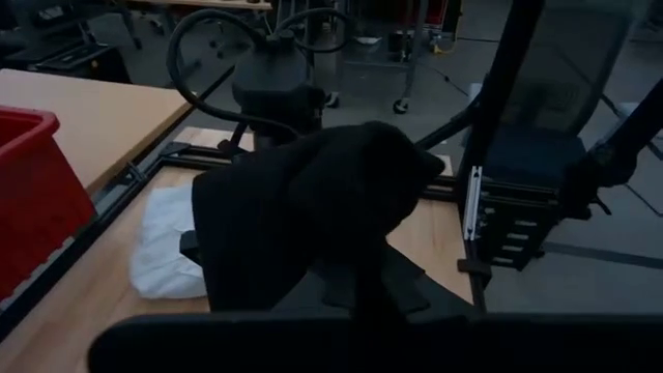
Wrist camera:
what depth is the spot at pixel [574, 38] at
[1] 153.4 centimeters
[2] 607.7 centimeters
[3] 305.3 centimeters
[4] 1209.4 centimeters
[1]
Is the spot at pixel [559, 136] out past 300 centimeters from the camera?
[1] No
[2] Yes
[1]
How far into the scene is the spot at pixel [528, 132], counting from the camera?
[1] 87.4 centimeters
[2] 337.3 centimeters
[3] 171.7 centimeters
[3]
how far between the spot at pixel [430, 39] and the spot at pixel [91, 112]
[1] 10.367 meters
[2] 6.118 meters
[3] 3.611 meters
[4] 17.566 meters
[3]
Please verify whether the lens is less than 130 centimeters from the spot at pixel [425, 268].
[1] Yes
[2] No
[1]
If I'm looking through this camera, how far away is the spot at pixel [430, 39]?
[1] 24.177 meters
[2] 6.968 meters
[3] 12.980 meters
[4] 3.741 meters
[4]
